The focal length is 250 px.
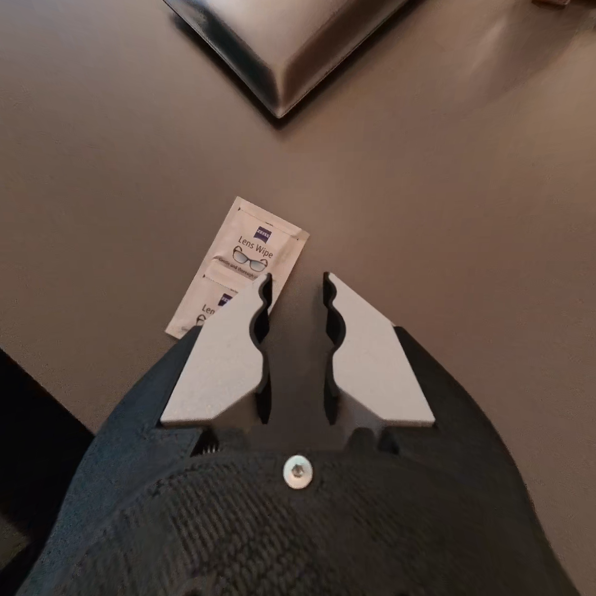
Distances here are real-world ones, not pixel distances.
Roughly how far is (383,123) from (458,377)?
185 millimetres

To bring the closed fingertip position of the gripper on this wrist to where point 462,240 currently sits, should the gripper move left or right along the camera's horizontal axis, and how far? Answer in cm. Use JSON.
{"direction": "right", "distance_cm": 11.6}

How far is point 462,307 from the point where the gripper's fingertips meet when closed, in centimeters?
11.8

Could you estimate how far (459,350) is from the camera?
173mm

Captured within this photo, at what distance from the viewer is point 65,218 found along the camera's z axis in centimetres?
16.1

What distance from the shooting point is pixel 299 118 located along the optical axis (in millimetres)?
173

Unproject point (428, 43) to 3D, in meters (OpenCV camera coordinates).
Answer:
(0.094, -0.183, 0.180)

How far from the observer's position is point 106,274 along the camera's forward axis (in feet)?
0.529

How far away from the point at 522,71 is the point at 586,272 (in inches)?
6.06

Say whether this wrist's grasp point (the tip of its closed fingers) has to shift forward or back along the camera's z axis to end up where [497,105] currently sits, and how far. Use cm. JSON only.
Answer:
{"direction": "forward", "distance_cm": 2.8}

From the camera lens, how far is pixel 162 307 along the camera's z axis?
16.3 cm

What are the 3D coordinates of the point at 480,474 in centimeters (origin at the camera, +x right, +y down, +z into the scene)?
(3.9, 3.7, 5.3)

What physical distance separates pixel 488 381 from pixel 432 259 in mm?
93

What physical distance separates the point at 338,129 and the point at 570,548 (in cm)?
32.9

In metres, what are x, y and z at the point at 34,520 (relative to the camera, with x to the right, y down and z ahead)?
(-0.173, 0.146, 0.164)

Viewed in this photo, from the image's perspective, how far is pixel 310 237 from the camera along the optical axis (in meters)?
0.170

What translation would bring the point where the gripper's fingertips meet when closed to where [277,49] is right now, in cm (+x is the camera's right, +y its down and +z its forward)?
(-1.3, -14.4, 0.7)

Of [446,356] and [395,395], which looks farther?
[446,356]

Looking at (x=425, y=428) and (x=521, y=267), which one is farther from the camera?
(x=521, y=267)

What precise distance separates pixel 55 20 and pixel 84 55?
1.18 inches

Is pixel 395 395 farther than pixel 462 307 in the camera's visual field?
No

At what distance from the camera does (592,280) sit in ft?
0.590

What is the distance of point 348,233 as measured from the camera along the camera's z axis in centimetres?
17.2

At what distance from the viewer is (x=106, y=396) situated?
0.158m

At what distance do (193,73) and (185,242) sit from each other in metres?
0.116
